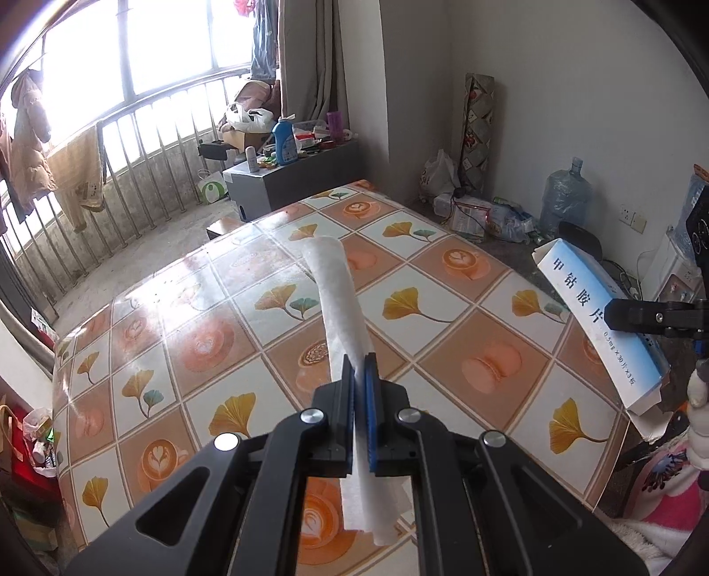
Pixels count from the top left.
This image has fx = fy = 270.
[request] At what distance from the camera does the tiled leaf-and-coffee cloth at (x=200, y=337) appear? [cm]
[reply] 26.7 cm
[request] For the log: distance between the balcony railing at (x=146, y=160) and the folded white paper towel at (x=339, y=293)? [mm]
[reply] 2272 mm
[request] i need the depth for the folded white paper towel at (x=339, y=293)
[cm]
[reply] 13.8 cm
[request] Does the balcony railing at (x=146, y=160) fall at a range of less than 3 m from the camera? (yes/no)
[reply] yes
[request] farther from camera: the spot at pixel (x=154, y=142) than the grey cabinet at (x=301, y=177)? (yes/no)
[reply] yes
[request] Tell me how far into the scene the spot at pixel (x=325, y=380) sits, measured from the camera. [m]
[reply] 0.224 m
